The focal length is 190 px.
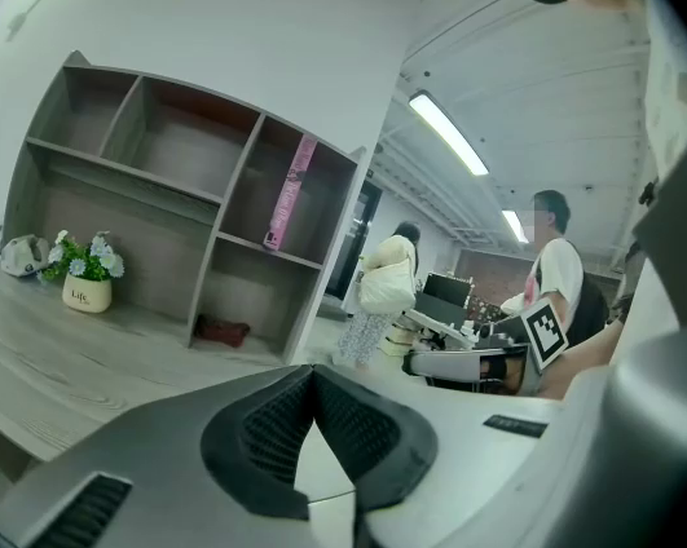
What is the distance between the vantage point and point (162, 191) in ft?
1.099

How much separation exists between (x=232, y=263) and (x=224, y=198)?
20.9 cm

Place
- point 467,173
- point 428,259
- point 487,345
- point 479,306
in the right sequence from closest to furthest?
1. point 487,345
2. point 479,306
3. point 467,173
4. point 428,259

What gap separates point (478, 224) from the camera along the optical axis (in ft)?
13.122

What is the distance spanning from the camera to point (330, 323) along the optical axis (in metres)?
3.419

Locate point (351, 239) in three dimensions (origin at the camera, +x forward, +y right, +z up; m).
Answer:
(3.573, 0.148, 0.632)

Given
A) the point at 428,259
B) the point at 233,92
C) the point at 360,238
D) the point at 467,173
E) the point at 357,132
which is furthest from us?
the point at 428,259

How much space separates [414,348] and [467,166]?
2837 mm

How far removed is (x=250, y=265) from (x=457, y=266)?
6.150 m

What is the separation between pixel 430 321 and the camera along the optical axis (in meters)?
2.313

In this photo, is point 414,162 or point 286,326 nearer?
point 286,326

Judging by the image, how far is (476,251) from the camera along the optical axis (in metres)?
5.027

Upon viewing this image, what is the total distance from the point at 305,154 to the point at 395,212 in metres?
3.840

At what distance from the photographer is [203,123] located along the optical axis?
35.2cm

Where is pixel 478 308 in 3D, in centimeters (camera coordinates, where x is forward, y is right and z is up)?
(214.8, 161.8, -41.9)

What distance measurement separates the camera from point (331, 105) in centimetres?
50.6

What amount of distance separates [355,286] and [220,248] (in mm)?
3397

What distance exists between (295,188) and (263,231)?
0.681 feet

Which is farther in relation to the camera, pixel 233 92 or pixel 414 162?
pixel 414 162

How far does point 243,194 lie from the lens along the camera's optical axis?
1.481 ft

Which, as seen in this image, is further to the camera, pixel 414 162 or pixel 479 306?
pixel 414 162

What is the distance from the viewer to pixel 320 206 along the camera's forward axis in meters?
0.562

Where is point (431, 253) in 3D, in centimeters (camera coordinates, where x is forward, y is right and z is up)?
(467.3, 217.4, 47.7)
